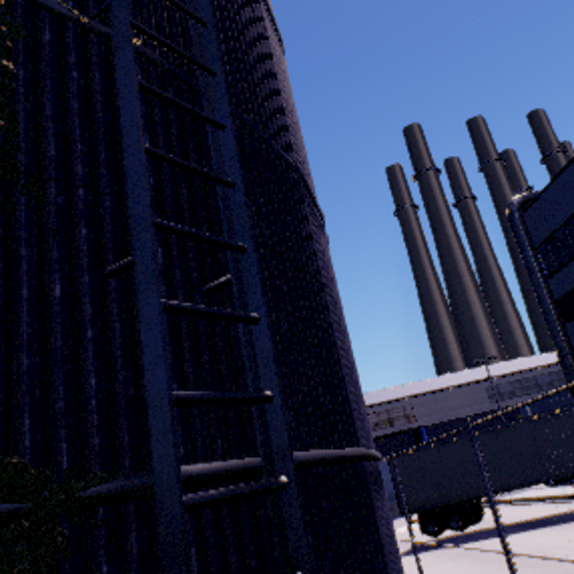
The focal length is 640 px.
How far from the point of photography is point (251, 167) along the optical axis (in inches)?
233

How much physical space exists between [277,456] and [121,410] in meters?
1.02

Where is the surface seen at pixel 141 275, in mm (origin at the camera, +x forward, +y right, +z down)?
(3726, -801, -90)

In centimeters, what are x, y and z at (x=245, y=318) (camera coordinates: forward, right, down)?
(430, -25, 17)

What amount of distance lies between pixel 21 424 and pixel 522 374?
6074 cm

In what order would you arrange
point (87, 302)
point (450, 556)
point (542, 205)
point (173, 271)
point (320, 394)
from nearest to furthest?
point (87, 302)
point (173, 271)
point (320, 394)
point (450, 556)
point (542, 205)

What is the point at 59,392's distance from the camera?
3529 millimetres

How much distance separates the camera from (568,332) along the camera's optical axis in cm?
3579

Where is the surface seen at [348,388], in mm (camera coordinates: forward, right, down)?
(6788, 650, 982)

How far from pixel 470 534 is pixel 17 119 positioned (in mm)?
28306

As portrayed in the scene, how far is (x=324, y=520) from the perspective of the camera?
513 centimetres

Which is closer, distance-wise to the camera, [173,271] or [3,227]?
[3,227]

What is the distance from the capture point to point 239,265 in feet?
15.0

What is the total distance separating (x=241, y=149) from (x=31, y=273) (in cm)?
271

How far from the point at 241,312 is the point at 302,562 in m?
1.49

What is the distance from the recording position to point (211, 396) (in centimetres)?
379

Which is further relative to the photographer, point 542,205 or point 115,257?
point 542,205

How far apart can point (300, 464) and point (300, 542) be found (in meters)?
0.98

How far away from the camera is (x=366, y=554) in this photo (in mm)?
5813

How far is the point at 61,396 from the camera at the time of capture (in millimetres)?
3531

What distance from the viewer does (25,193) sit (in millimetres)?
3673

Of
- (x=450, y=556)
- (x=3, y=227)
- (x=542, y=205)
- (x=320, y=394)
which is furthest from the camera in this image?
(x=542, y=205)

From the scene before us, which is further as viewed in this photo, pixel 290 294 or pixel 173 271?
pixel 290 294
